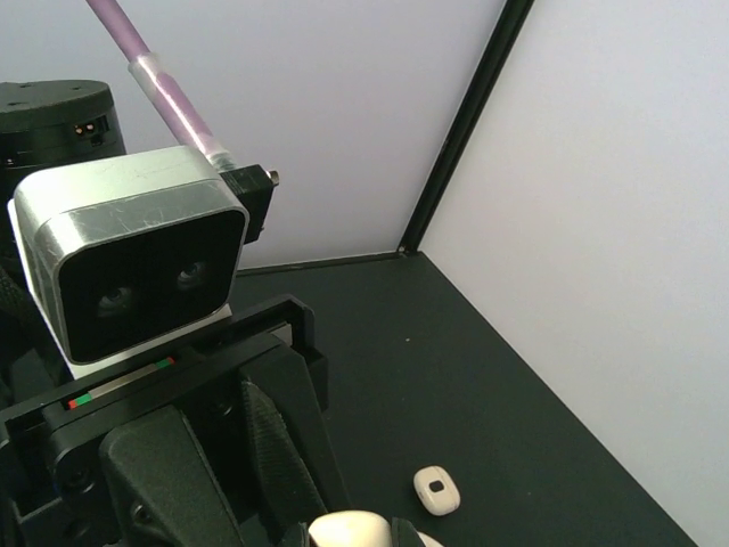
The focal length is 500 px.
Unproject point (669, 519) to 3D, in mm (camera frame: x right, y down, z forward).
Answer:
(404, 326, 670)

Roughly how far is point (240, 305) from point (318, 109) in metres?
0.311

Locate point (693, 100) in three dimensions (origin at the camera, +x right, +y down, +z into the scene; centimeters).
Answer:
(39.9, -21.0, 61.6)

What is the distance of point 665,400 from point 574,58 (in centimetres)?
49.4

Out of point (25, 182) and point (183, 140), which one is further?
point (183, 140)

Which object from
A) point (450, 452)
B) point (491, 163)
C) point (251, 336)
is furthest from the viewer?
point (491, 163)

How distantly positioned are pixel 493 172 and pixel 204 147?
2.577 feet

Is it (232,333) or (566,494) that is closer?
(232,333)

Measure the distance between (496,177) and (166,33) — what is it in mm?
560

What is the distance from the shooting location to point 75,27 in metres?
0.507

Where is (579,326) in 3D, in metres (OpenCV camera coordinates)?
(0.325, 0.080, 0.764)

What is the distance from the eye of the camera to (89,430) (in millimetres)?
120

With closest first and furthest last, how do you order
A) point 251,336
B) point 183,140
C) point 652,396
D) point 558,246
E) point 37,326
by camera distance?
point 183,140 < point 251,336 < point 37,326 < point 652,396 < point 558,246

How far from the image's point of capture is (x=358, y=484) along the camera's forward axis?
55.7 cm

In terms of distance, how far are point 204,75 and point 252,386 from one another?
1.861 feet

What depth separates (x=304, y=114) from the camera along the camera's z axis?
0.716 m

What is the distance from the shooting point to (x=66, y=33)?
506mm

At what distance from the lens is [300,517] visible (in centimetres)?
13.3

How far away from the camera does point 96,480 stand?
124 mm

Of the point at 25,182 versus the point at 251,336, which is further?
the point at 251,336

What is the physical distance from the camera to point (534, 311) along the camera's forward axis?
2.707ft

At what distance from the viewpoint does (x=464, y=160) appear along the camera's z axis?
91.5 cm

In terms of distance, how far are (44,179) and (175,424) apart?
0.218 feet
